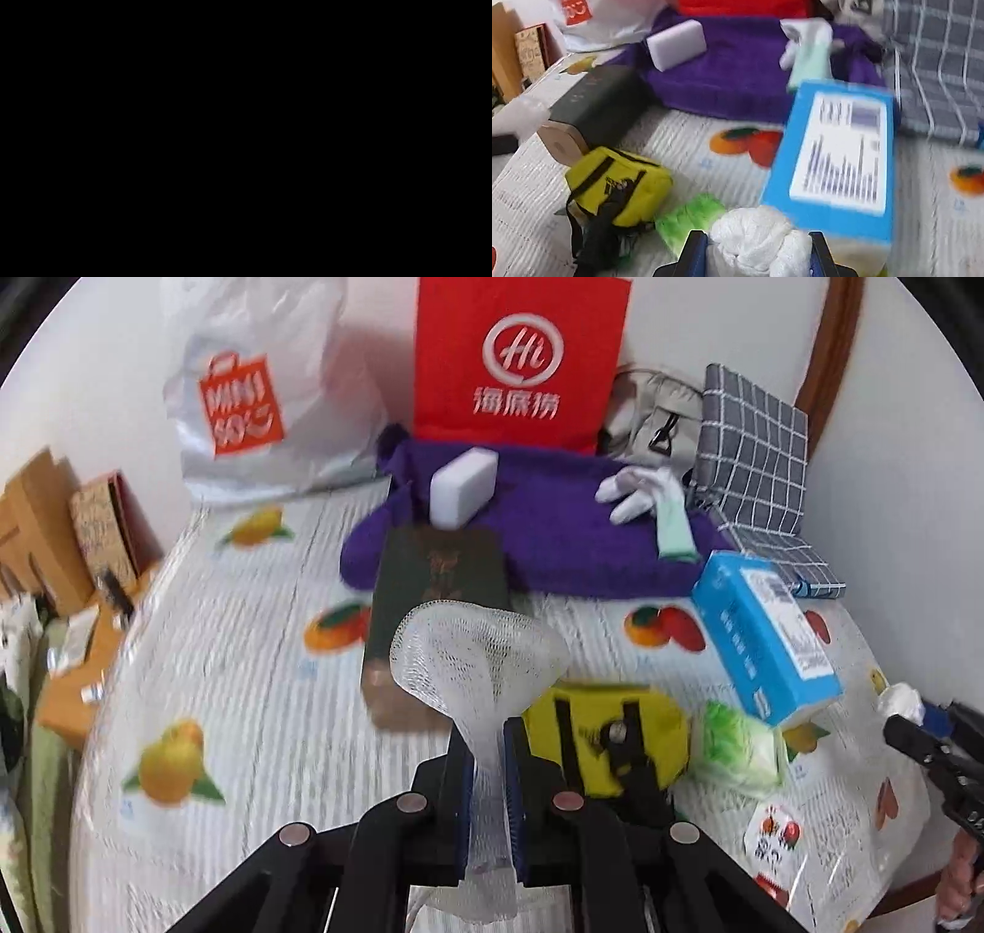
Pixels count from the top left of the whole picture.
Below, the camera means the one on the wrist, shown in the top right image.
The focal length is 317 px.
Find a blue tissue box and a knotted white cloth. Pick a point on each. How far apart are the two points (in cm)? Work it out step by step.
Blue tissue box: at (837, 154), depth ≈ 22.4 cm
Knotted white cloth: at (762, 247), depth ≈ 11.2 cm
Gap in the image plane ≈ 6.6 cm
Depth gap = 22.4 - 11.2 = 11.2 cm
Distance = √(gap in the image plane² + depth gap²) = √(6.6² + 11.2²) = 13.0 cm
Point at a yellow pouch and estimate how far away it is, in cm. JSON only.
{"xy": [619, 184], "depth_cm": 27.0}
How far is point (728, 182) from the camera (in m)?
0.29
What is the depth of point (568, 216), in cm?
25.2
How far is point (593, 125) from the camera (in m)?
0.30
